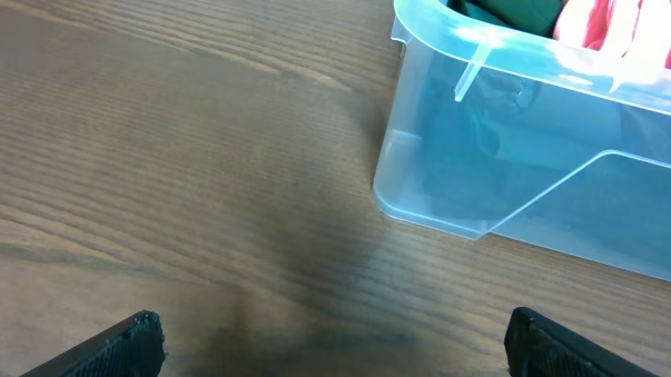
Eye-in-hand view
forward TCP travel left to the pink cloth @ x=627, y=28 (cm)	10.3
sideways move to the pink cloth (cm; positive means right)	13.2
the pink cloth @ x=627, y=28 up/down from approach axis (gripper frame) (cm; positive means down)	-7.1
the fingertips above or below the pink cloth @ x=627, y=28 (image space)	below
